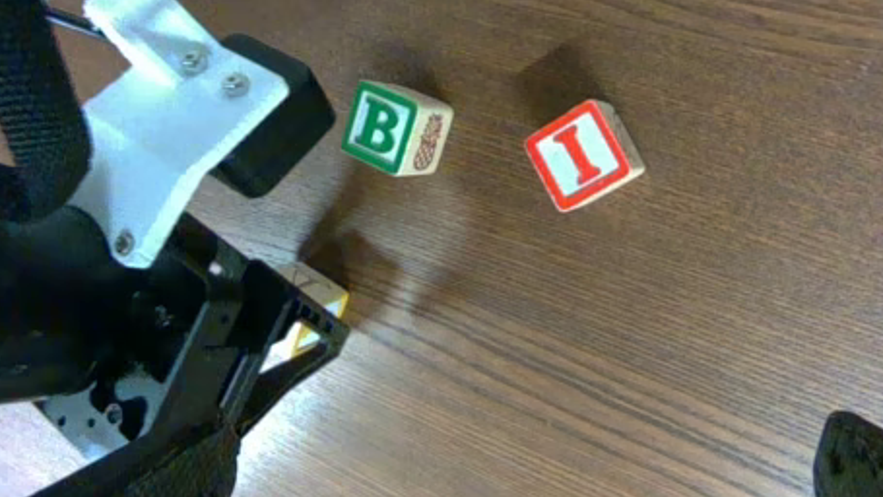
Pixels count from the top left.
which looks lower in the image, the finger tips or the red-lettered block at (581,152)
The finger tips.

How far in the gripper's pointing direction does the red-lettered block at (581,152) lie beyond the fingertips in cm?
Approx. 13.7 centimetres.

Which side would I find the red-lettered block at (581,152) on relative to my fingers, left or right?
Right.

